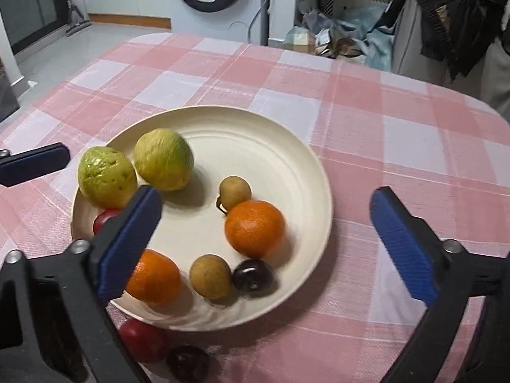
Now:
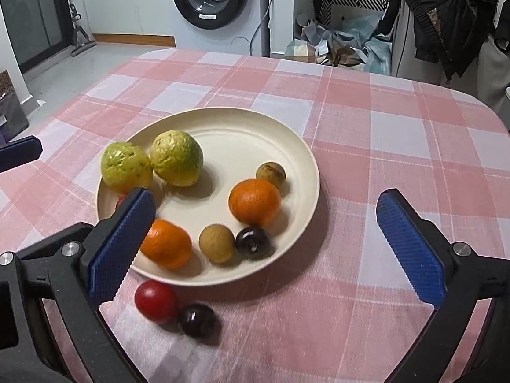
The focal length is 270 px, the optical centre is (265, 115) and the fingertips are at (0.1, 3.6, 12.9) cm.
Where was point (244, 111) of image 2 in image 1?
[244, 112]
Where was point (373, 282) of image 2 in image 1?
[385, 319]
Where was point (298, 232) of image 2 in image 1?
[307, 268]
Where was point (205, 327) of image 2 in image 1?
[198, 371]
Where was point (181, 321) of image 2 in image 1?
[171, 365]
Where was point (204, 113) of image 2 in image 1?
[197, 112]
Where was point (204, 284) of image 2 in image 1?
[195, 329]
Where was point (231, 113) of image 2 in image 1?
[228, 113]
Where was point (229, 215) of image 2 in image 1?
[225, 243]
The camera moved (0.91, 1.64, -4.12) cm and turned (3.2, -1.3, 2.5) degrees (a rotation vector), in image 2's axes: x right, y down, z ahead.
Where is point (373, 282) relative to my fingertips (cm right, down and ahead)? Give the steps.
Same point in image 1: (385, 319)
Lens distortion: too large to triangulate
Estimated depth: about 16.2 cm
Right of the camera: about 8.1 cm
Down from the camera: about 12.5 cm
Offset = (right, down, depth) - fingertips = (8.1, 12.5, 16.2) - (0.1, 3.6, 12.9) = (8.0, 8.9, 3.3) cm
Between the fingers? no
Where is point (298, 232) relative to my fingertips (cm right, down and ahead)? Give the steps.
Same point in image 1: (307, 268)
Lens distortion: too large to triangulate
Estimated depth: about 17.9 cm
Right of the camera: about 2.3 cm
Down from the camera: about 8.3 cm
Offset = (right, down, depth) - fingertips = (2.3, 8.3, 17.9) - (0.1, 3.6, 12.9) = (2.2, 4.7, 5.0) cm
Between the fingers? no
